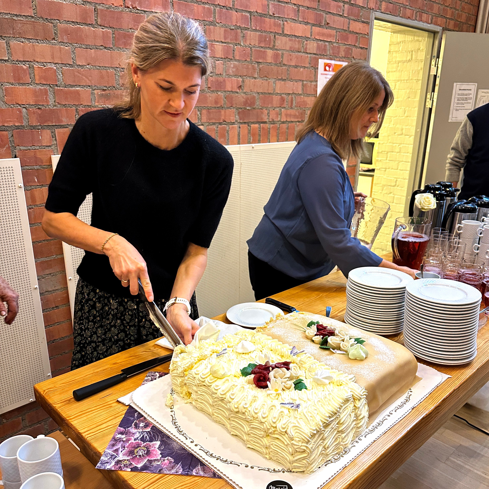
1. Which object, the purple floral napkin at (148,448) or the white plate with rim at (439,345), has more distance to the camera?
the white plate with rim
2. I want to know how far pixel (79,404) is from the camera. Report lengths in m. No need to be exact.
about 1.4 metres
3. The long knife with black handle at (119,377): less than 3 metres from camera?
yep
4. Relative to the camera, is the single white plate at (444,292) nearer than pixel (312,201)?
yep
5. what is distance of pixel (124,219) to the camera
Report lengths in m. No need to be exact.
about 1.8 metres
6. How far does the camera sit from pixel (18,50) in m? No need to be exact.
about 2.1 metres
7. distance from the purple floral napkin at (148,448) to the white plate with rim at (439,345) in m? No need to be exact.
about 0.7 metres
